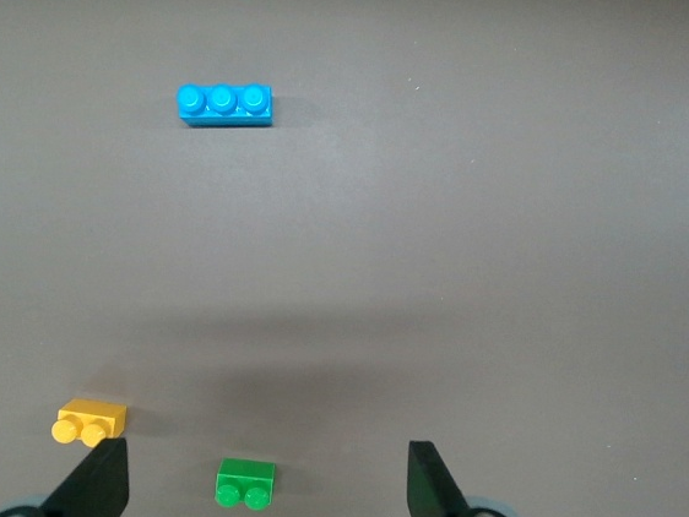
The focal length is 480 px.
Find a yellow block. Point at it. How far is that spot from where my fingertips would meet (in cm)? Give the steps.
Where the fingertips would meet: pixel (270, 450), depth: about 16.4 cm
Yellow block: pixel (93, 419), depth: about 52.0 cm
Ahead = object depth - fingertip depth = 52.0 - 16.4 = 35.6 cm
Right of the fingertips: about -21.7 cm
Down from the fingertips: about 10.1 cm
Distance = sqrt(ahead^2 + right^2 + down^2) = sqrt(35.6^2 + (-21.7)^2 + 10.1^2) = 42.9 cm
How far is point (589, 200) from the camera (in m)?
0.536
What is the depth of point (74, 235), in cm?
53.6
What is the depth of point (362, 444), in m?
0.566
